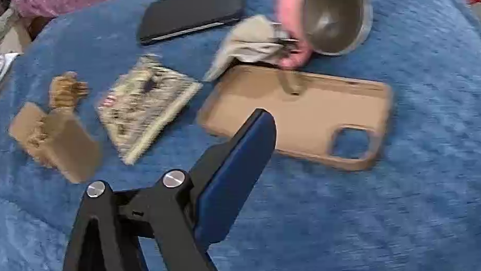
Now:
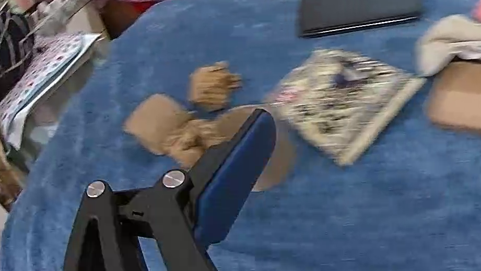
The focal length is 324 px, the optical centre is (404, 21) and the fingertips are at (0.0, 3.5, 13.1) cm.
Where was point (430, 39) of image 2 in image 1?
[228, 41]
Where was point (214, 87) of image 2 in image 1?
[62, 94]
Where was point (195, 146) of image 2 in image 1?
[37, 146]
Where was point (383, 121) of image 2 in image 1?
[159, 125]
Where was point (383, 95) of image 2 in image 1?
[164, 99]
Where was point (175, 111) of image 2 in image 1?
[40, 116]
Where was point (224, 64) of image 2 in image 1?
[73, 73]
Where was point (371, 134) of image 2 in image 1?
[149, 137]
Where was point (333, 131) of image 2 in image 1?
[124, 133]
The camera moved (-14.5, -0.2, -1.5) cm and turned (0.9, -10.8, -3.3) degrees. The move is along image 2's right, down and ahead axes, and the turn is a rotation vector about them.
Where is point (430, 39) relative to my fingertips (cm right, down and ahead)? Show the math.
Same point in image 1: (228, 41)
Lens distortion: too large to triangulate
Estimated depth ≈ 32.8 cm
Right of the camera = (x - centre x) × depth / focal length = (430 - 404) × 32.8 / 324 = 2.6 cm
Down from the camera = (y - centre y) × depth / focal length = (39 - 21) × 32.8 / 324 = 1.8 cm
From the fingertips = (right, down, depth) - fingertips = (2.6, 1.8, 32.8) - (0.0, 3.5, 13.1) = (2.6, -1.7, 19.7) cm
Would closing now pinch that exact spot? no
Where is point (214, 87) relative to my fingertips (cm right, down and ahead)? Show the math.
Same point in image 1: (62, 94)
Lens distortion: too large to triangulate
Estimated depth ≈ 26.3 cm
Right of the camera ≈ -17.9 cm
Down from the camera ≈ 6.2 cm
From the fingertips = (right, down, depth) - fingertips = (-17.9, 6.2, 26.3) - (0.0, 3.5, 13.1) = (-17.9, 2.7, 13.2) cm
Would closing now pinch that exact spot? no
